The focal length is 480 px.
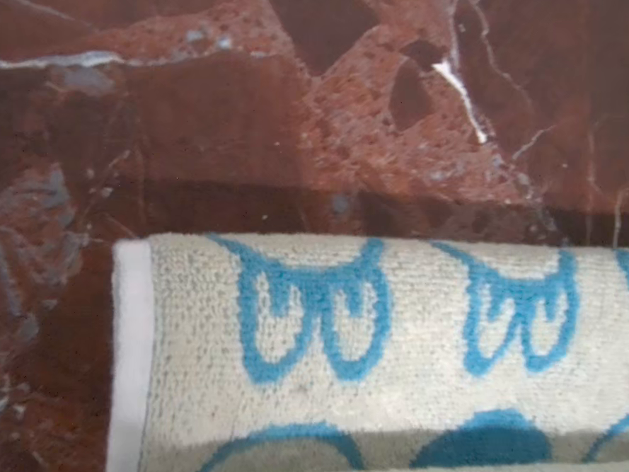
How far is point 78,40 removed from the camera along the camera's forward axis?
105mm

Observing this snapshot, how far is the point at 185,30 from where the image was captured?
0.388 ft

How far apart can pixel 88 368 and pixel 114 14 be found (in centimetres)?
8.1

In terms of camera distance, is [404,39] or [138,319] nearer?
[138,319]

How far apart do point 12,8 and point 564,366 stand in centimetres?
16.1

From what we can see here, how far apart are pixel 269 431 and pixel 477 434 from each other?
0.195 ft

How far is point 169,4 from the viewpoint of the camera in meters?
0.12

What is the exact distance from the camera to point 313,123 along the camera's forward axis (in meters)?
0.14

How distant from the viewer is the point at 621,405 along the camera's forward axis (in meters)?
0.16

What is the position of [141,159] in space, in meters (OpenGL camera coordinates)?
(-0.043, 0.018, -0.112)

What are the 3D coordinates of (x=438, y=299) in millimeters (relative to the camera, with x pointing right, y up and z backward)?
(27, -14, -122)

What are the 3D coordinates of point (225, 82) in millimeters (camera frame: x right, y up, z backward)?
(-24, 37, -123)

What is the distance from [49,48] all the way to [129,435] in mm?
84

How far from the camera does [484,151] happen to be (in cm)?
16.3

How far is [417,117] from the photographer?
0.15m

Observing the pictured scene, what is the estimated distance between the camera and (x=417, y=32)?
152mm

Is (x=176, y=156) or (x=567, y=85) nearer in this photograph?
(x=176, y=156)

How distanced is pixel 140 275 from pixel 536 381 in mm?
107

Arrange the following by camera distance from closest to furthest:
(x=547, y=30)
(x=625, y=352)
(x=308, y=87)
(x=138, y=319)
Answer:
1. (x=138, y=319)
2. (x=308, y=87)
3. (x=625, y=352)
4. (x=547, y=30)

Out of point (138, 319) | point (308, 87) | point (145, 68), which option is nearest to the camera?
point (138, 319)

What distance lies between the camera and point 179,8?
0.385ft

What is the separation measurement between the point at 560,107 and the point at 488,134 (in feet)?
0.10
